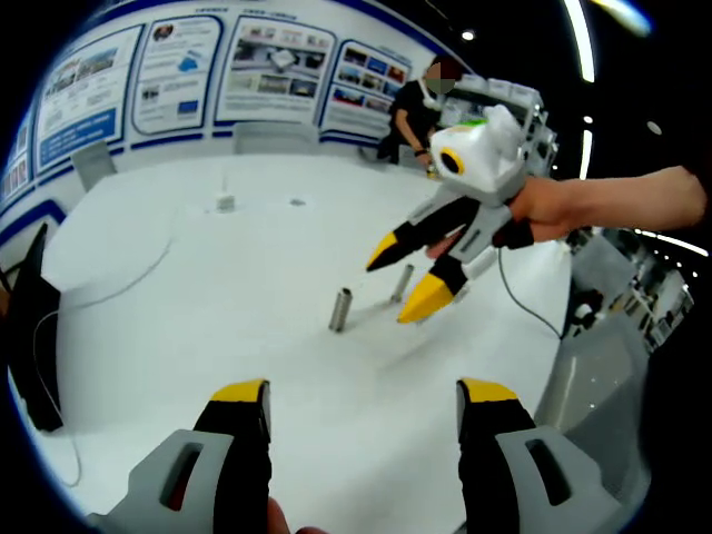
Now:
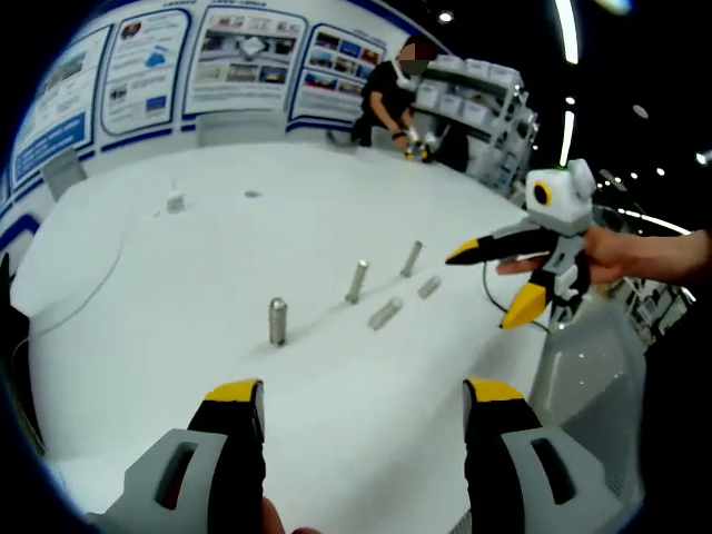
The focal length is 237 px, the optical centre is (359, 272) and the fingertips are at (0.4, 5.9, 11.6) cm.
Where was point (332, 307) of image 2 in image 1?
[379, 304]
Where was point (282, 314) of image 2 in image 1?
[346, 302]
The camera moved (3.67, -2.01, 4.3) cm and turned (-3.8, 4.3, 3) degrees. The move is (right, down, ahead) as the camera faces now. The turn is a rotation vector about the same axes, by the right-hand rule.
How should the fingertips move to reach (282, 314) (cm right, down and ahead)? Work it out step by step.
In image 1: (346, 302)
Lens distortion: too large to triangulate
Estimated depth ≈ 18.9 cm
Right of the camera ≈ -6.5 cm
Down from the camera ≈ 3.5 cm
From the fingertips = (right, down, depth) - fingertips = (-6.5, 3.5, 18.9) - (0.4, 5.9, 11.6) = (-6.9, -2.4, 7.3) cm
Between the fingers? no
